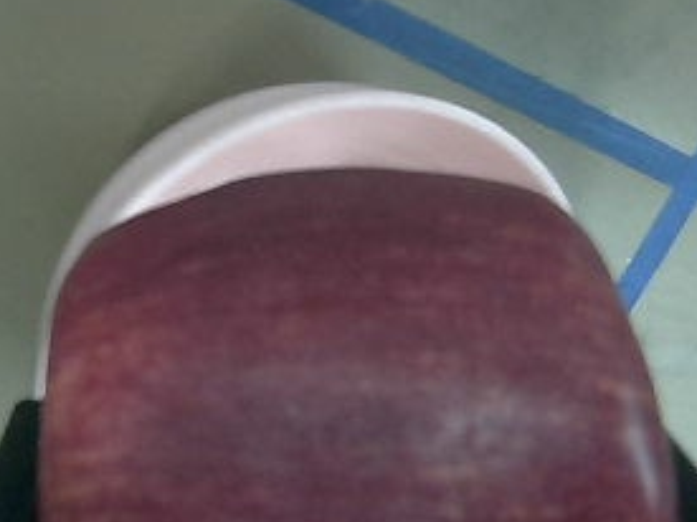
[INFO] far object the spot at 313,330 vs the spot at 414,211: spot at 414,211
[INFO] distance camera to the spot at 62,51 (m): 0.251
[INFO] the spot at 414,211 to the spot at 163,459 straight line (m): 0.051
